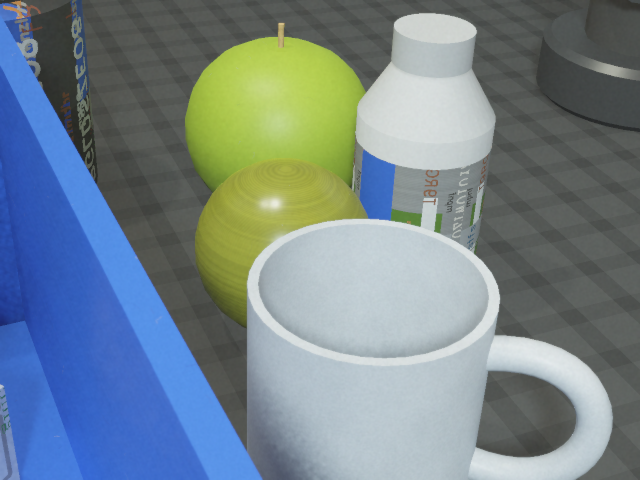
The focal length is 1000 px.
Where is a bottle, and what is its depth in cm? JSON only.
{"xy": [426, 132], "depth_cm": 36.0}
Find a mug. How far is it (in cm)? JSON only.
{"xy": [392, 400], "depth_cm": 26.0}
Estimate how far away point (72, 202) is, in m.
0.230
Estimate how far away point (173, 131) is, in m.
0.527
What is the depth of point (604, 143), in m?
0.534
